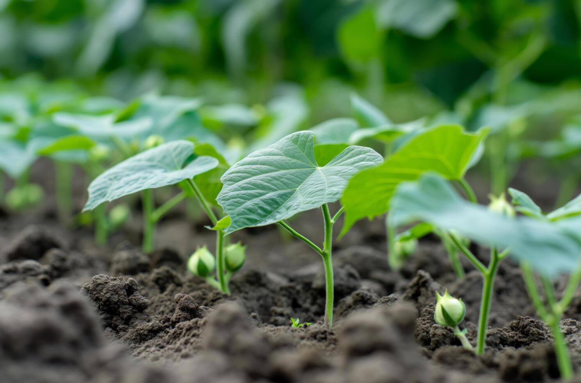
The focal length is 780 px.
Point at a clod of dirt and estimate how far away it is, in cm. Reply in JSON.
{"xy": [116, 301], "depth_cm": 34.0}
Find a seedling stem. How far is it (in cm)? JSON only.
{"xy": [325, 257], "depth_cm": 31.5}
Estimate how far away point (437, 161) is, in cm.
28.5
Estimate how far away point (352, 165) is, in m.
0.302
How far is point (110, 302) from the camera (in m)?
0.339
